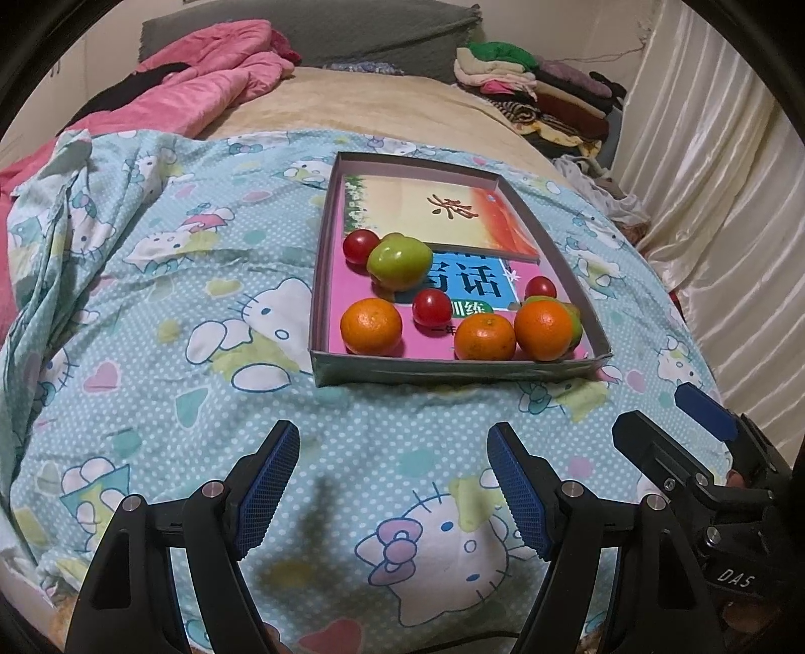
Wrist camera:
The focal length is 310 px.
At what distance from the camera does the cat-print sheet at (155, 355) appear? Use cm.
16.9

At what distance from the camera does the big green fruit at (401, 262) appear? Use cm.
21.4

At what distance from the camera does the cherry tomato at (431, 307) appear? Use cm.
20.9

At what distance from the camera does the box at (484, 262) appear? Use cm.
28.1

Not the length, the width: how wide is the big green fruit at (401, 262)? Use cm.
4.1

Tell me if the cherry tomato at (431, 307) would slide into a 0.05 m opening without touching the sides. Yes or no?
Yes.

